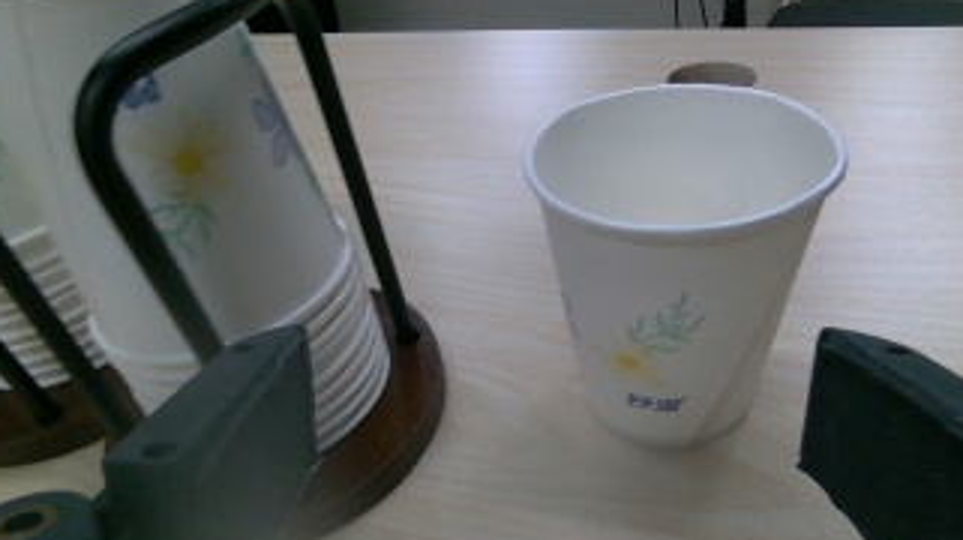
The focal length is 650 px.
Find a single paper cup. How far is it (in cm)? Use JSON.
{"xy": [682, 262], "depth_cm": 13.5}
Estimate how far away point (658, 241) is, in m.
0.13
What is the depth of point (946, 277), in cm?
22.4
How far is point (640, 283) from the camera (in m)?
0.14
